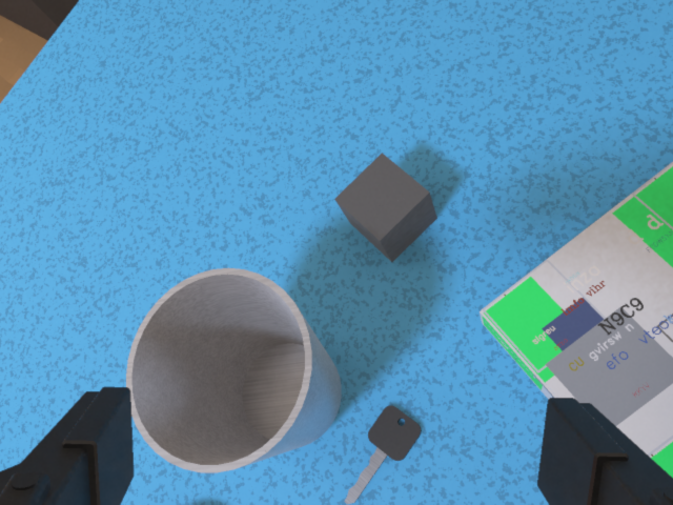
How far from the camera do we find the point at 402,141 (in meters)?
0.39

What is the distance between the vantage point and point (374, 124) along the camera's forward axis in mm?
398

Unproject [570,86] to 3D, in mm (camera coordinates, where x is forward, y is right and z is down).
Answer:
(371, 138, -98)

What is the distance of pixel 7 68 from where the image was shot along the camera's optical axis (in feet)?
5.14

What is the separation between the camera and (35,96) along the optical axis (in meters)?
0.49

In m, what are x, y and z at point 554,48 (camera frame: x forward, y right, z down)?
(0.382, 0.133, -0.124)

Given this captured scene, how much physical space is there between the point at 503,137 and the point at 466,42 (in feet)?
0.24

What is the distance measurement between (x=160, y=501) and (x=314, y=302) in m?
0.15

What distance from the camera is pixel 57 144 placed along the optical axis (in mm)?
467

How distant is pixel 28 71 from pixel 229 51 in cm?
18.7

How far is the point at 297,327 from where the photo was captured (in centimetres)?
32.0

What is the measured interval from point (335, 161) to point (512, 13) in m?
0.15

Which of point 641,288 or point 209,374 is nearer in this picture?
point 641,288

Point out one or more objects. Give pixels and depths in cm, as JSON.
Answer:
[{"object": "block", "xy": [387, 206], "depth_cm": 33.5}, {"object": "cup", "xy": [229, 374], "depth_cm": 34.5}, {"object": "key", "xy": [386, 445], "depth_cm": 32.8}]

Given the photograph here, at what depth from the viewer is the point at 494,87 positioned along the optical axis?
0.38 m

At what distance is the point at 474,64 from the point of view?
0.39 metres

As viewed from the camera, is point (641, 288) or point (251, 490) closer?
point (641, 288)

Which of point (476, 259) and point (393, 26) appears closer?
point (476, 259)
